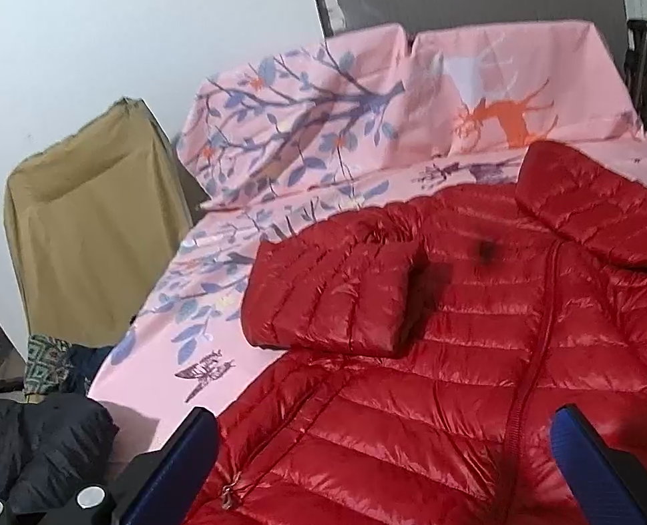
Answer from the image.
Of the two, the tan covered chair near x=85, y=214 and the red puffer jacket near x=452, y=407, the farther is the tan covered chair.
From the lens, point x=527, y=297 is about 33.4 centimeters away.
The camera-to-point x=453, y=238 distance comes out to 46.5 centimeters.
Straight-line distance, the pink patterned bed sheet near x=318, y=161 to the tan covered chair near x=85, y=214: 55.0 centimeters.
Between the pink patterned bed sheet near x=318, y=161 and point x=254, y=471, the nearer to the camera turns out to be point x=254, y=471.
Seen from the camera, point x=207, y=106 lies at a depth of 77.2 centimeters.
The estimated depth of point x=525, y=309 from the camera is 32.3 centimeters.
